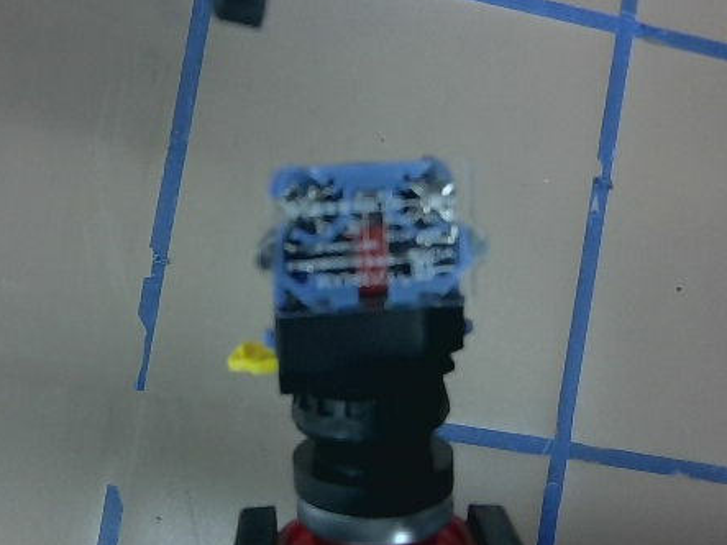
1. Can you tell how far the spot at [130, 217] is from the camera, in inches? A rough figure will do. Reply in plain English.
The distance between the lens and the spot at [130, 217] is 16 inches.
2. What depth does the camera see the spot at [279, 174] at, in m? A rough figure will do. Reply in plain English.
The range from the camera to the spot at [279, 174] is 0.41 meters.
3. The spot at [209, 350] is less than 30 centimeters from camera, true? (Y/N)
N
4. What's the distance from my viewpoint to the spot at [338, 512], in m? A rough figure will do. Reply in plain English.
Seen from the camera, the spot at [338, 512] lies at a depth of 0.12 meters.
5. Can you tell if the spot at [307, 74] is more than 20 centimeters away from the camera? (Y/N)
Y
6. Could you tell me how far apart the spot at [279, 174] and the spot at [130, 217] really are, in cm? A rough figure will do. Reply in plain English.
In the real scene, the spot at [279, 174] and the spot at [130, 217] are separated by 8 centimeters, point to point.
